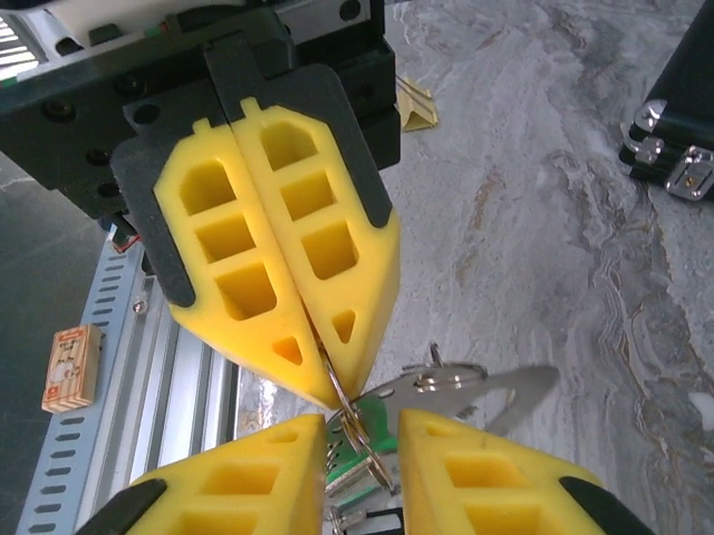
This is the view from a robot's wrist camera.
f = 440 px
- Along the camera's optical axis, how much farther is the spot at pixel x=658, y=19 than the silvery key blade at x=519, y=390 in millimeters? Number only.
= 179
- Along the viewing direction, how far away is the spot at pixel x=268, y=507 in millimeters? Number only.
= 58
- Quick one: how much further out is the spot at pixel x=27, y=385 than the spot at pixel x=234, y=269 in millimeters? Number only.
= 241
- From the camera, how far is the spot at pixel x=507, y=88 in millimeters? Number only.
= 431
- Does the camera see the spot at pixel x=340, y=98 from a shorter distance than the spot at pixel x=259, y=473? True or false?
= false
